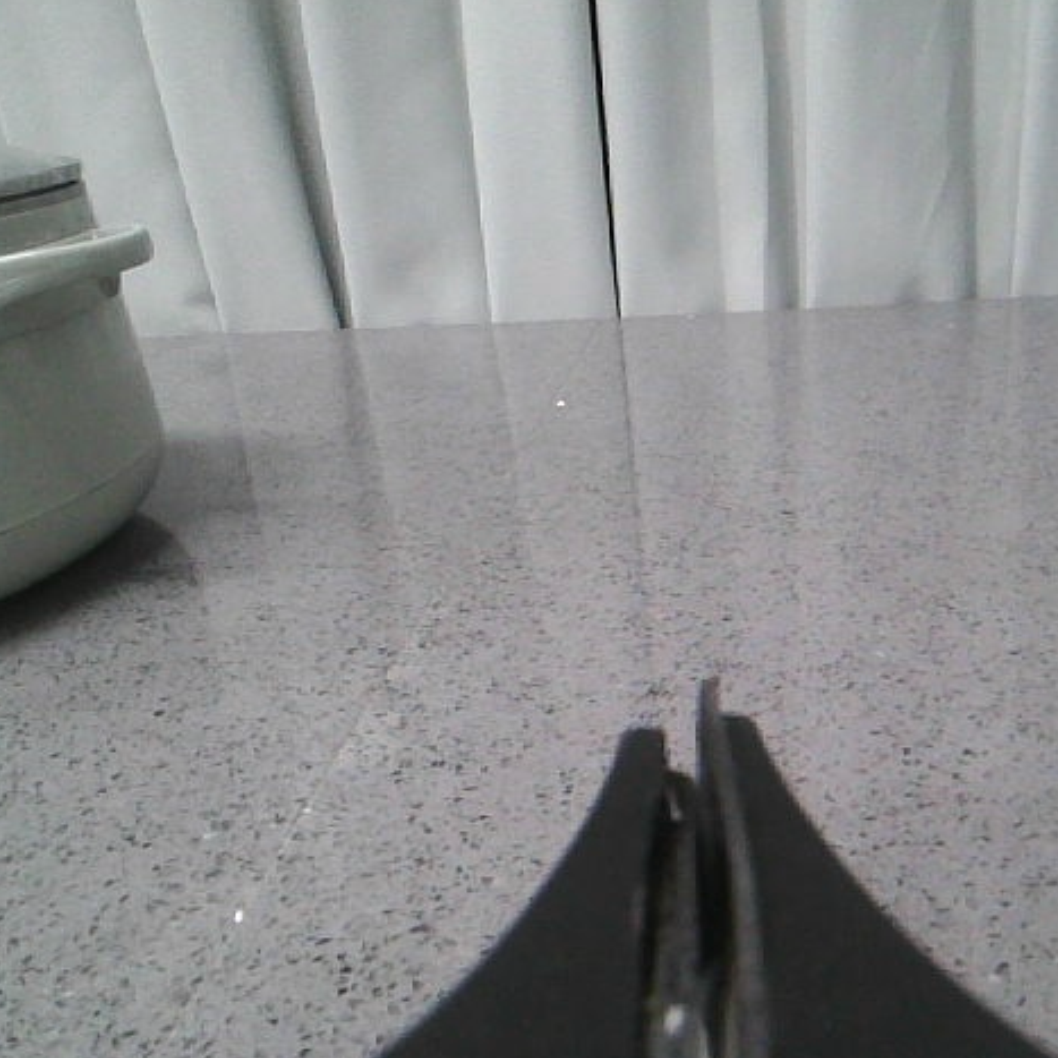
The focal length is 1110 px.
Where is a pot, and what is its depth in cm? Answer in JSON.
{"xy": [55, 417], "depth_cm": 37.9}
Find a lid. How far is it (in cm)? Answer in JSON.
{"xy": [1, 177], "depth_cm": 36.6}
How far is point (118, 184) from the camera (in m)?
0.760
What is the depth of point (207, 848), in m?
0.268
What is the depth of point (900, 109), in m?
0.705
